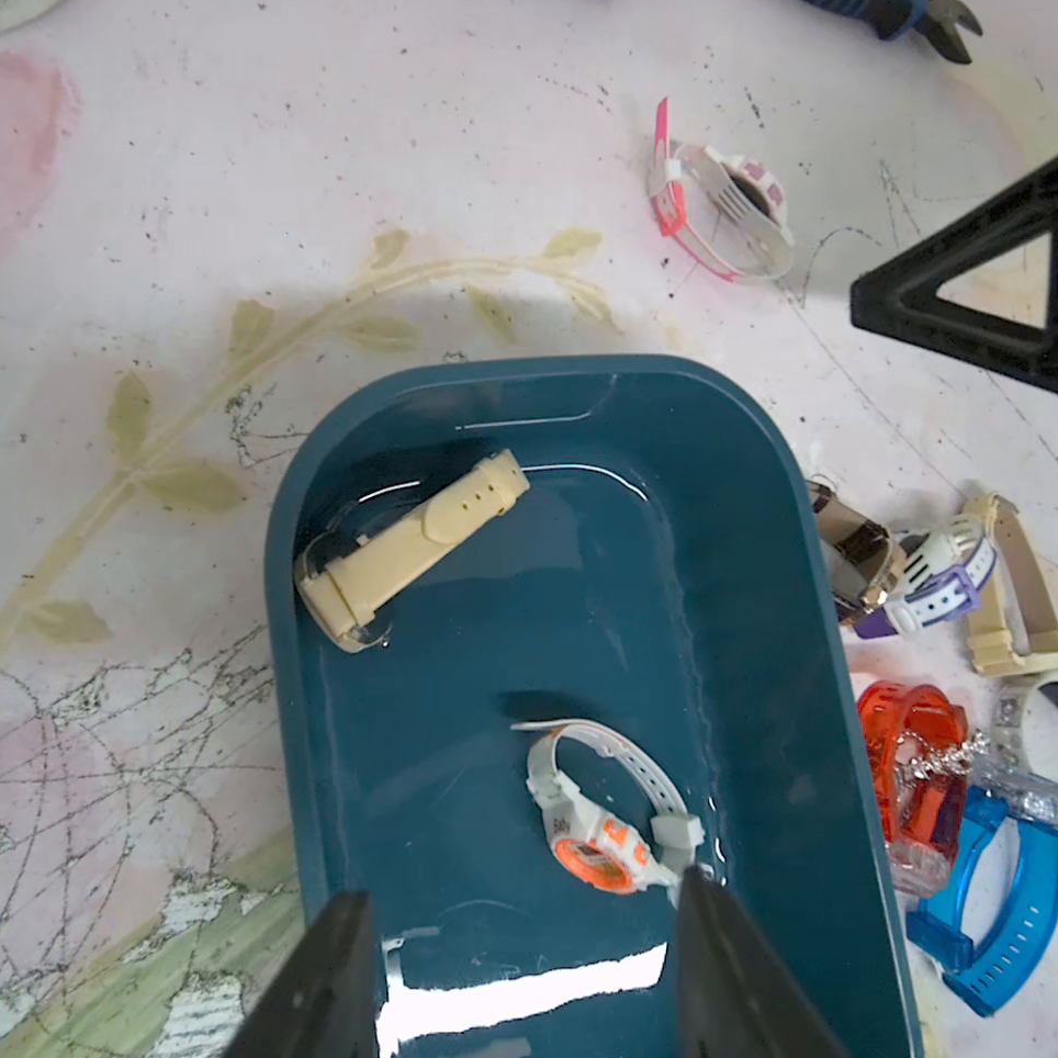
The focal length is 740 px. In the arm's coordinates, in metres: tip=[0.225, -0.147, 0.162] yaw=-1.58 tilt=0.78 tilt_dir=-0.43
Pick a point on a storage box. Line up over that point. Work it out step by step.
Storage box: at (575, 622)
Spot straight below the gripper: (350, 793)
Error right in the picture: about 0.076 m
Error up in the picture: about 0.051 m
Picture right, in the arm's axes = (cos(yaw), sin(yaw)) = (cos(-1.58), sin(-1.58)) = (-0.009, -1.000)
Picture up, in the arm's axes = (-sin(yaw), cos(yaw)) = (1.000, -0.009)
Move = error right * picture right + error up * picture up = 0.076 * (-0.009, -1.000) + 0.051 * (1.000, -0.009) = (0.050, -0.076) m
Goal = tip + move = (0.225, -0.147) + (0.050, -0.076) = (0.275, -0.223) m
Length of the move = sqrt(0.050^2 + (-0.076)^2) = 0.091 m
Lined up to begin with (within 0.02 m)? 0.091 >= 0.02, so no
